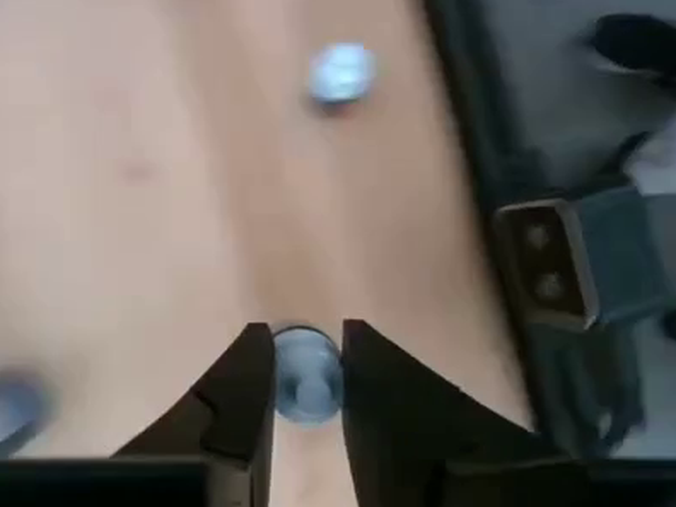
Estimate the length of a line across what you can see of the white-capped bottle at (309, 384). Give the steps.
Actual size ~ 1.9 cm
Edges: (308, 326), (310, 423)
Size in pixels = sqrt((310 - 308)**2 + (423 - 326)**2) = 97 px
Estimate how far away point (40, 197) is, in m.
0.225
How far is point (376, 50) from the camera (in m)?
0.224
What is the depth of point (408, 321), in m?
0.225
